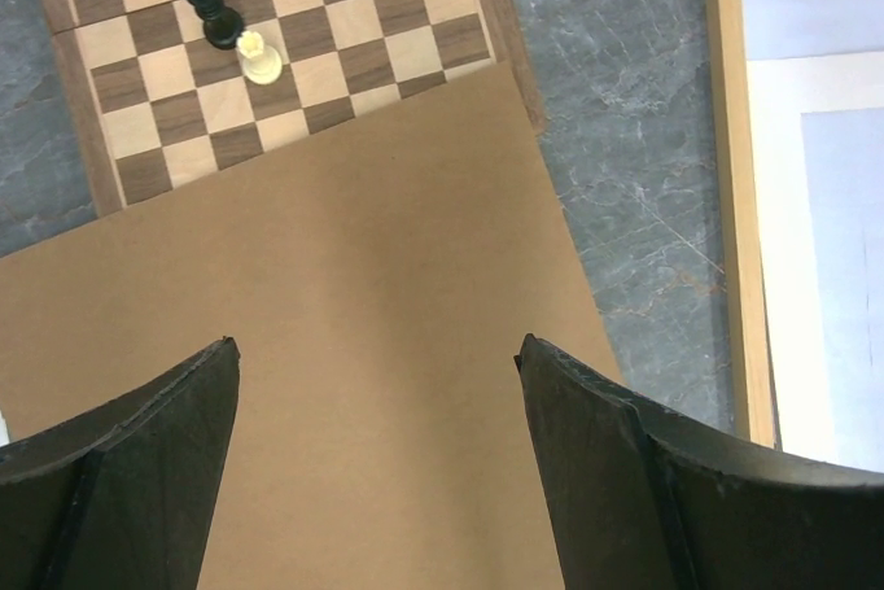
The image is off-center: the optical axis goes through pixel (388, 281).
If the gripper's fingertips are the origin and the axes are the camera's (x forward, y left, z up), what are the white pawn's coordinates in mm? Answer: (187, 73, 150)
